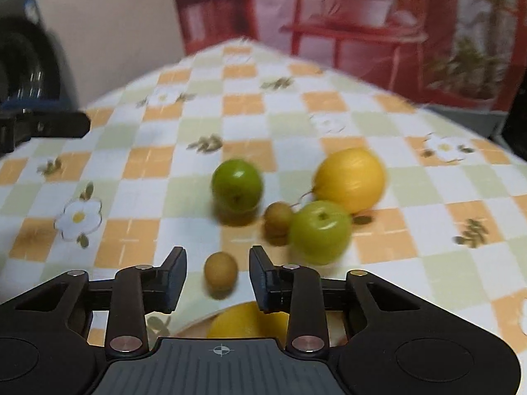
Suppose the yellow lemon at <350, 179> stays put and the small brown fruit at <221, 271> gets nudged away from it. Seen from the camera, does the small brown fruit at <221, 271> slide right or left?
Left.

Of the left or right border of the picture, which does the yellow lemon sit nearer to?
Right.

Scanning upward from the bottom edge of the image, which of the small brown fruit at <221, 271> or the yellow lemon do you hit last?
The yellow lemon.

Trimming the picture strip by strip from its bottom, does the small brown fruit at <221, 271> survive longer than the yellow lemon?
No.

